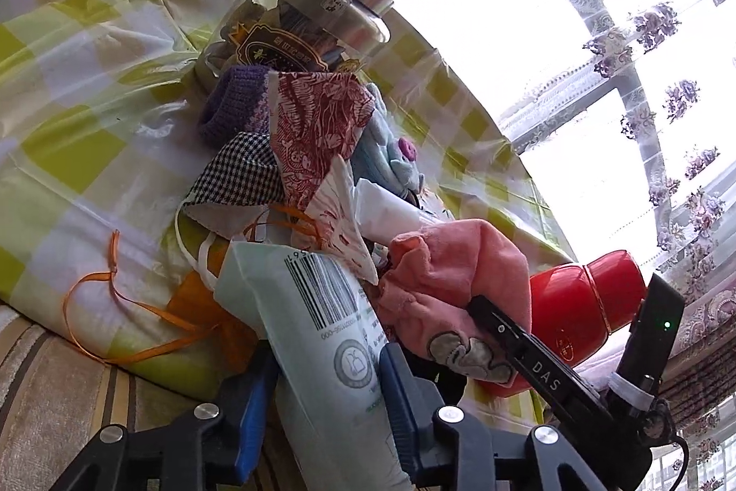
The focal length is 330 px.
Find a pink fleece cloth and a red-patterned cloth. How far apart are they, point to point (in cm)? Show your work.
Pink fleece cloth: at (450, 263), depth ≈ 21.3 cm
Red-patterned cloth: at (319, 111), depth ≈ 15.9 cm
Difference across the image ≈ 11.8 cm
Depth difference = 21.3 − 15.9 = 5.4 cm
Total distance = √(difference across the image² + depth difference²) = √(11.8² + 5.4²) = 13.0 cm
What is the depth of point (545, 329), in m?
0.290
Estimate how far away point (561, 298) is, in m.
0.288
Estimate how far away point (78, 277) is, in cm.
12.7
